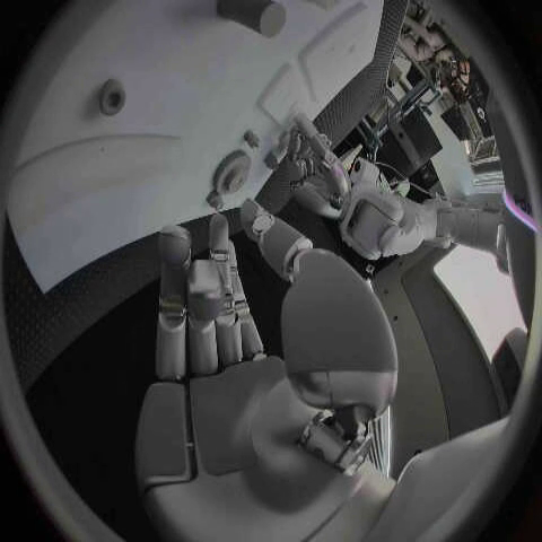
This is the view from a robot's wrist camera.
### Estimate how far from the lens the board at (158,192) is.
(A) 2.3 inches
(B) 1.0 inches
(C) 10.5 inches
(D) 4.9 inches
D

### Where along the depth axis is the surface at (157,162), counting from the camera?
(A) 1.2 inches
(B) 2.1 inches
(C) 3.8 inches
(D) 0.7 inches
C

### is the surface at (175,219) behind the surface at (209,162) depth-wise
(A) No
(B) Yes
B

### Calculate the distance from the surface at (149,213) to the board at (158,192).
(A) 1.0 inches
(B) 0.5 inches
A

